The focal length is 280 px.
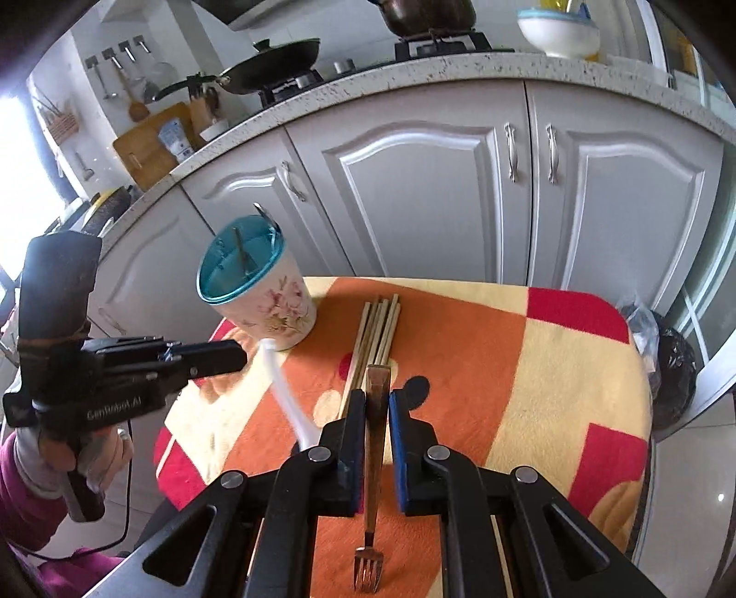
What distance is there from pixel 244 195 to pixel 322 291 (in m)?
0.44

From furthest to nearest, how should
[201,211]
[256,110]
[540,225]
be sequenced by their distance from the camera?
1. [256,110]
2. [201,211]
3. [540,225]

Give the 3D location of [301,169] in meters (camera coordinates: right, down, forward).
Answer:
(-0.146, -0.330, 0.520)

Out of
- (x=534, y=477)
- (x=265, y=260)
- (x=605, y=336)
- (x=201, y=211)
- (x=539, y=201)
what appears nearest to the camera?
(x=534, y=477)

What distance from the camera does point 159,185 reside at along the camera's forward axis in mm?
557

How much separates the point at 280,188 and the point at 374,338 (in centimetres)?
47.3

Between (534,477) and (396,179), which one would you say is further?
(396,179)

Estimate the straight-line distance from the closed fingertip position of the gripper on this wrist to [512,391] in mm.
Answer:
165

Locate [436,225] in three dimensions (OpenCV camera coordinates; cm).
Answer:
(13.5, -20.6, 54.5)

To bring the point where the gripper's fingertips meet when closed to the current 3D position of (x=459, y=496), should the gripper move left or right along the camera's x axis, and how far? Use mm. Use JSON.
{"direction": "right", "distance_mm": 21}

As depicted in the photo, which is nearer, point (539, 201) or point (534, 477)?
point (534, 477)

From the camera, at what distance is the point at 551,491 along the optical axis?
55 mm

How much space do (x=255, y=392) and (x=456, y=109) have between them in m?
0.50

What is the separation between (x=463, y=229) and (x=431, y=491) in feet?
1.80

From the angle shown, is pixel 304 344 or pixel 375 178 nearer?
pixel 304 344

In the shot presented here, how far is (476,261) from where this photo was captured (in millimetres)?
583

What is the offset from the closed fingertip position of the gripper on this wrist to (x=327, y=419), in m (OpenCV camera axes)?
(-0.044, 0.058, 0.145)

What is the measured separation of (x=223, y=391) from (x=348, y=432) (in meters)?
0.32

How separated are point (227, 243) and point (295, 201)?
0.33 metres

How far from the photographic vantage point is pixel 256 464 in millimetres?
263

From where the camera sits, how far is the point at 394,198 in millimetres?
521

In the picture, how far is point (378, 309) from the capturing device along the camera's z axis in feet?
1.11

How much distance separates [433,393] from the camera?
0.843 ft

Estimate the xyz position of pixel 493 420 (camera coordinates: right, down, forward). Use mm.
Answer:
(107, 82, 222)

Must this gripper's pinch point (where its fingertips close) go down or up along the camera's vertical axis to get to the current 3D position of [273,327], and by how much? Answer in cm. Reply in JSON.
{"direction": "up", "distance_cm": 3.5}

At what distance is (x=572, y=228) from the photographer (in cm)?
41.9

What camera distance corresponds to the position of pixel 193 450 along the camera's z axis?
11.65 inches
